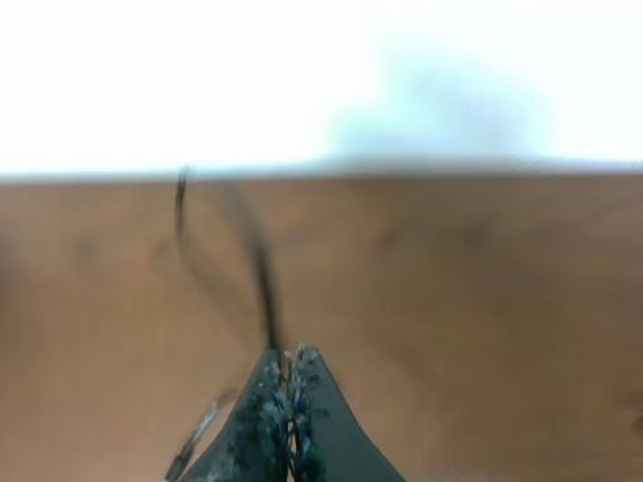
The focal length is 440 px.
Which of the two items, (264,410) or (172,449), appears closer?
(264,410)

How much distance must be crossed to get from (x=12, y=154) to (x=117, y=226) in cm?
16.4

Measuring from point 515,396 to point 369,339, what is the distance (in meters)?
0.13

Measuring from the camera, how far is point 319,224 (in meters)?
0.46

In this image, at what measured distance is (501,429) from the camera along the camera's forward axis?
0.39m

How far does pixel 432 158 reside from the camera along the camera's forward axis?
1.600 ft

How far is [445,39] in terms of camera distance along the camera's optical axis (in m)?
0.34

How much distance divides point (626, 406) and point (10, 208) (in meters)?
0.66

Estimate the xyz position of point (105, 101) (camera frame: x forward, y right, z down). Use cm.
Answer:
(39.4, -20.6, -13.4)

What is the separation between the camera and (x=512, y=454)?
38.3 cm

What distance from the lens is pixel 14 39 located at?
32.6 cm

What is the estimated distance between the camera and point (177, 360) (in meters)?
0.41

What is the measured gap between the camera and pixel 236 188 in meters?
0.48

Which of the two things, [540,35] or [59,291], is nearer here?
[540,35]

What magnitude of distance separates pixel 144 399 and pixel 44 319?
14.1cm

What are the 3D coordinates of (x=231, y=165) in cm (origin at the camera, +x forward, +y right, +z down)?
(49.1, -10.4, -8.7)

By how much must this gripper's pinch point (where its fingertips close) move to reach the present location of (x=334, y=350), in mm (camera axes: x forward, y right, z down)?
(320, 21, 69)

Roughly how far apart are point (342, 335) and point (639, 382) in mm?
259

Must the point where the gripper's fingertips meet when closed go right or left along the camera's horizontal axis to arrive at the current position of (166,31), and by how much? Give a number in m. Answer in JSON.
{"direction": "left", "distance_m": 0.110}

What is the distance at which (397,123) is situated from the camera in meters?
0.43

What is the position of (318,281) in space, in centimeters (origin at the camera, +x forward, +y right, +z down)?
(44.0, -0.4, 4.1)

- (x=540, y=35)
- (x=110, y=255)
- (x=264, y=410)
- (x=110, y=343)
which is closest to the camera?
(x=264, y=410)

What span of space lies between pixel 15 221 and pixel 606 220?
0.64 metres

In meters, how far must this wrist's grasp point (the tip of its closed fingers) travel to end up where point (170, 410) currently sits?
0.35

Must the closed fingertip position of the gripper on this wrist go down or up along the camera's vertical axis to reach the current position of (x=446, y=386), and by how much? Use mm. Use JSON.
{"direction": "down", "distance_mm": 96}

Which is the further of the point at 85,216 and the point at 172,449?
the point at 85,216

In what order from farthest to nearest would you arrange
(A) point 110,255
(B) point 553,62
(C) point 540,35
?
1. (A) point 110,255
2. (B) point 553,62
3. (C) point 540,35
